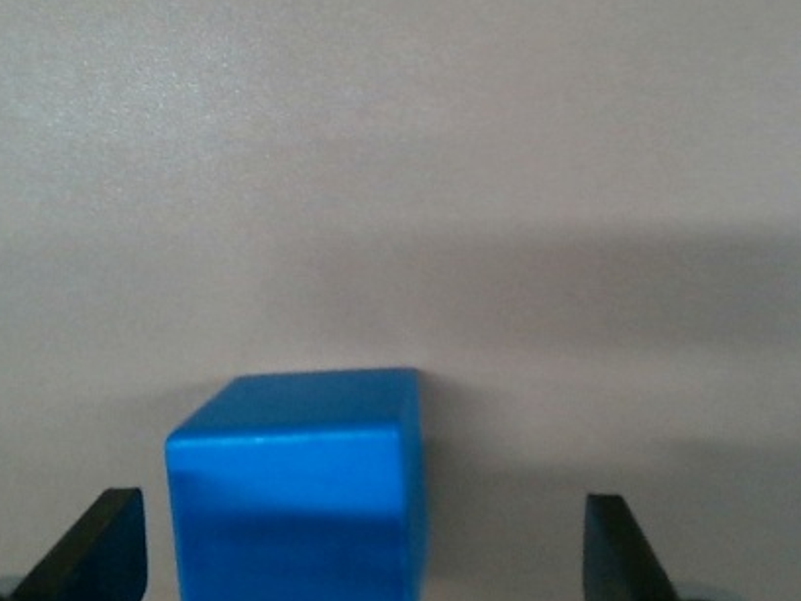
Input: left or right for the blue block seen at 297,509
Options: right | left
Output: left
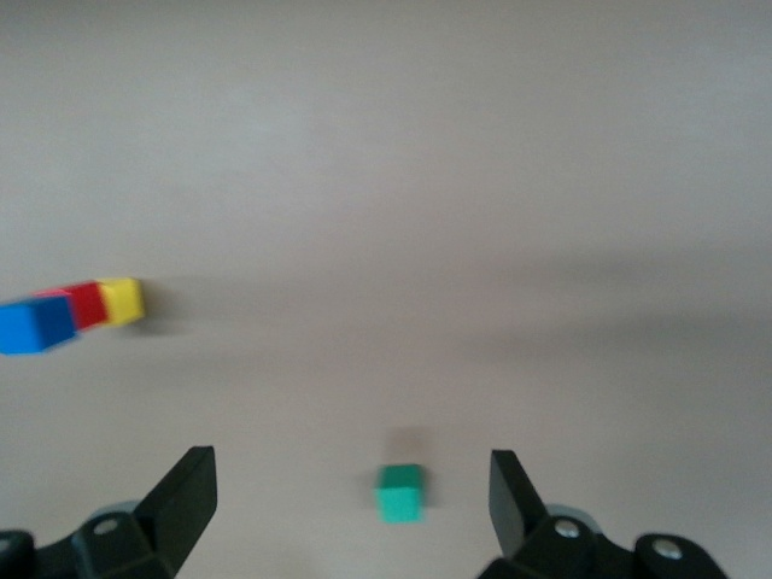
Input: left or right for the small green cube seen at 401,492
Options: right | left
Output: right
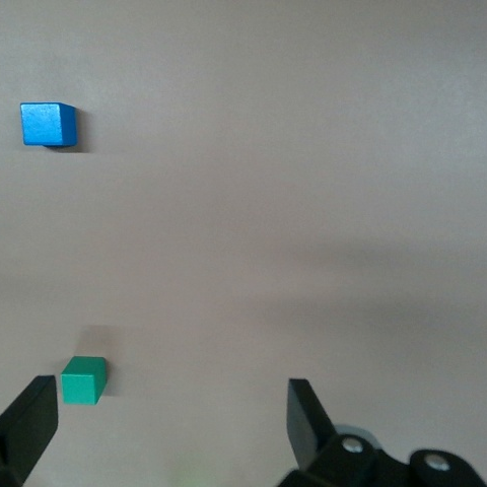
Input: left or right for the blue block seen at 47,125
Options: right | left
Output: left
